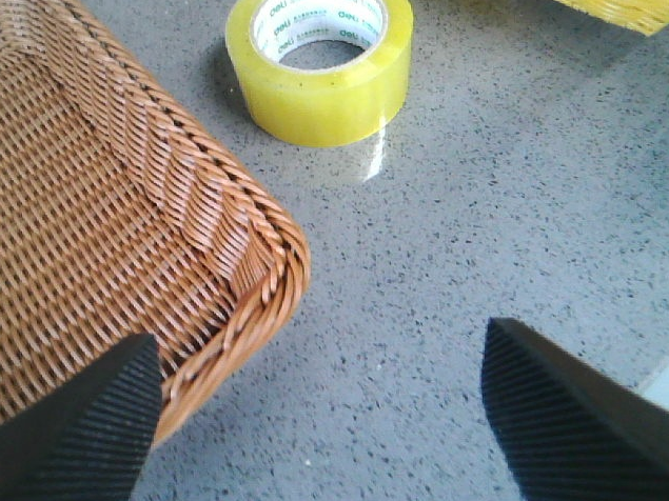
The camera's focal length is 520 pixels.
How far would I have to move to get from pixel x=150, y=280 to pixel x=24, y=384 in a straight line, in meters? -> approximately 0.074 meters
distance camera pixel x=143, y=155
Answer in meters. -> approximately 0.284 meters
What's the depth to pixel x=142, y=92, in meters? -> approximately 0.261 meters
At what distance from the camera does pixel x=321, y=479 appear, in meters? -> approximately 0.238 meters
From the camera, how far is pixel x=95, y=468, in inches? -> approximately 3.2 inches
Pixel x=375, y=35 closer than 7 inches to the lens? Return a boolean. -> false
